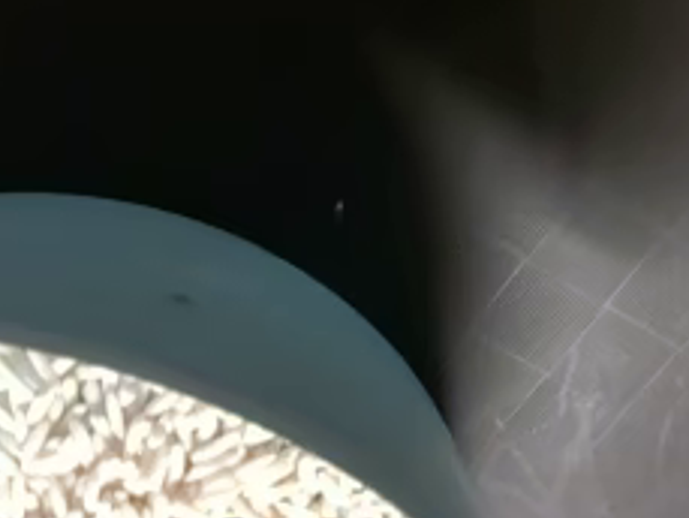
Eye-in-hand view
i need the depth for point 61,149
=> The camera is 0.116 metres from point 61,149.
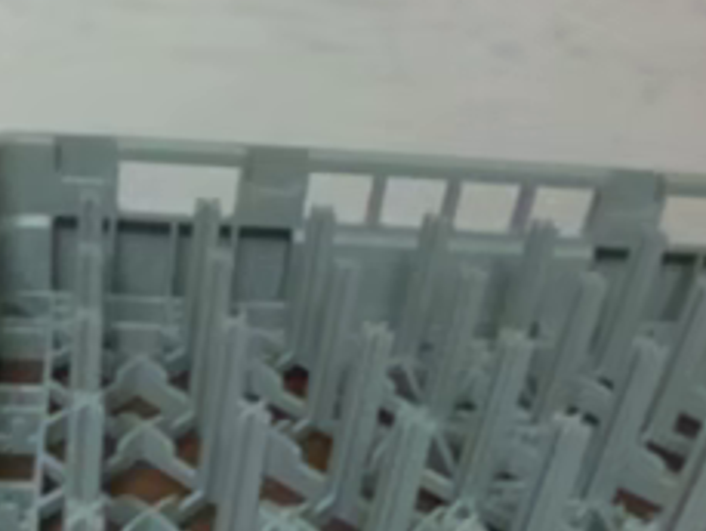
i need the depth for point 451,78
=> The camera is 0.636 metres from point 451,78.
